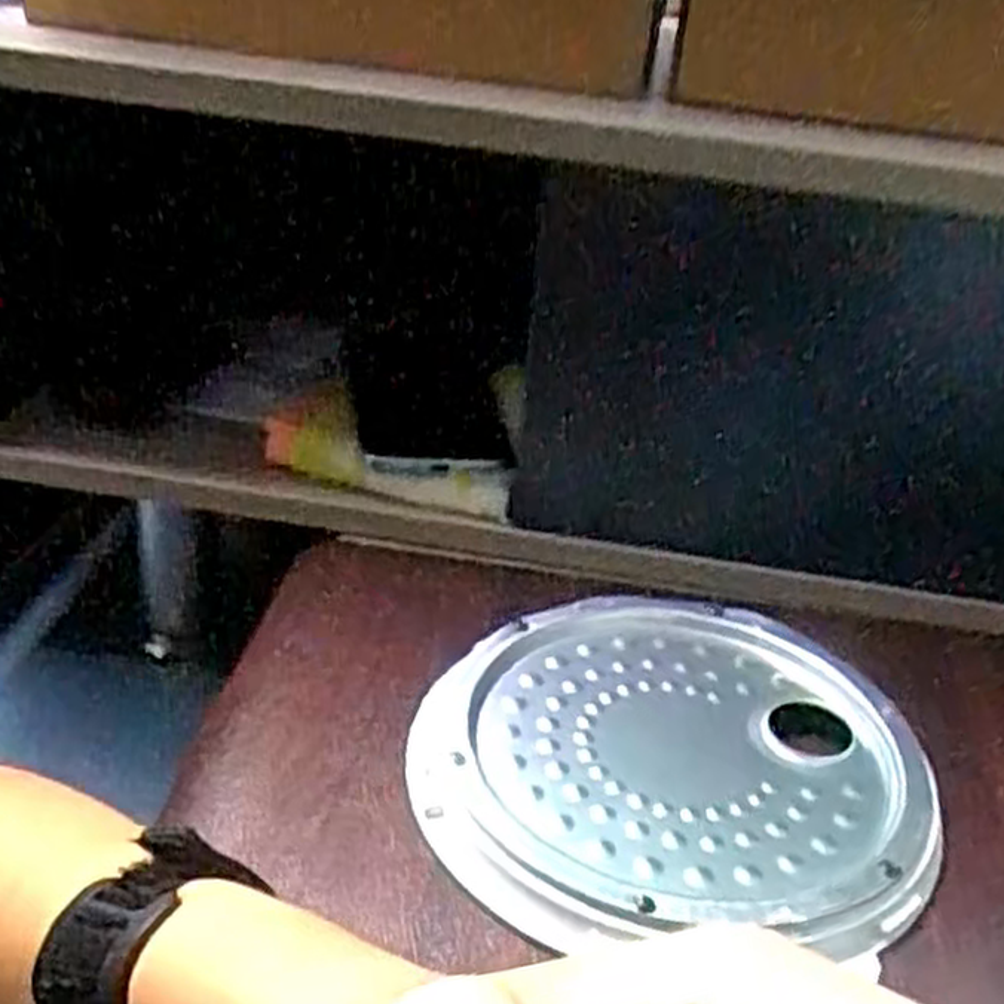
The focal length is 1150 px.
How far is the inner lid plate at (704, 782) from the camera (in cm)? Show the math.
Opposite edges: (404, 761), (940, 796)
Real span ≈ 20.6 cm
Span in pixels = √((940 - 404)² + (796 - 761)²) = 537 px
Distance = focal length × real span / span in pixels = 1150 × 20.6 / 537 = 44.1 cm
